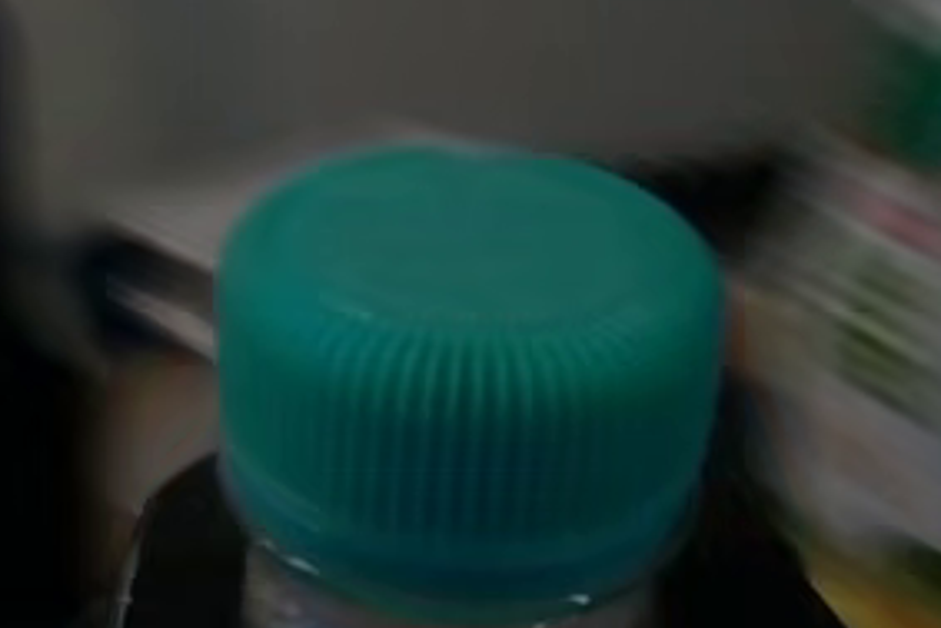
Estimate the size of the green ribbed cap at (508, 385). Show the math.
Actual size ≈ 2.6 cm
Edges: (221, 385), (716, 385)
Size in pixels = 716 - 221 = 495 px
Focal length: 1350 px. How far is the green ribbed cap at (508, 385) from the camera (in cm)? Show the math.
Distance from the camera = focal length × actual size / size in pixels = 1350 × 2.6 / 495 = 7.1 cm
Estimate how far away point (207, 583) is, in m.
0.074
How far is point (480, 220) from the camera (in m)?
0.074
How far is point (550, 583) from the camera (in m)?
0.067
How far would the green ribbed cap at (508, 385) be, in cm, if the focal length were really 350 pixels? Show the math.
Distance from the camera = focal length × actual size / size in pixels = 350 × 2.6 / 495 = 1.8 cm
